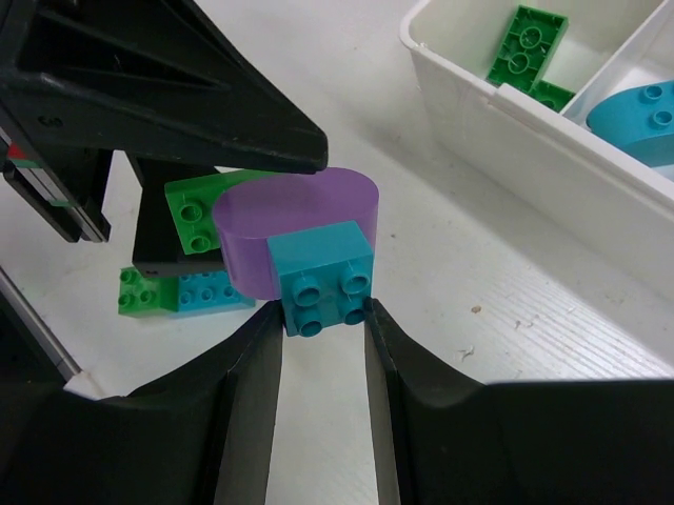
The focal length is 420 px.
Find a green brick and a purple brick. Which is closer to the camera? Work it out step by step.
Green brick: at (143, 297), depth ≈ 26.5 cm
Purple brick: at (260, 209), depth ≈ 14.6 cm
Depths: 14.6 < 26.5
Answer: purple brick
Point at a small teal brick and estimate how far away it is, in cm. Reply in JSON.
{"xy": [323, 263], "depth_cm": 12.9}
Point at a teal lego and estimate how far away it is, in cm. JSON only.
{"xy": [633, 120], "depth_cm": 21.7}
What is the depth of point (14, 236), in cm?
36.1
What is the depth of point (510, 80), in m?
0.275
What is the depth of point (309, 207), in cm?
14.7
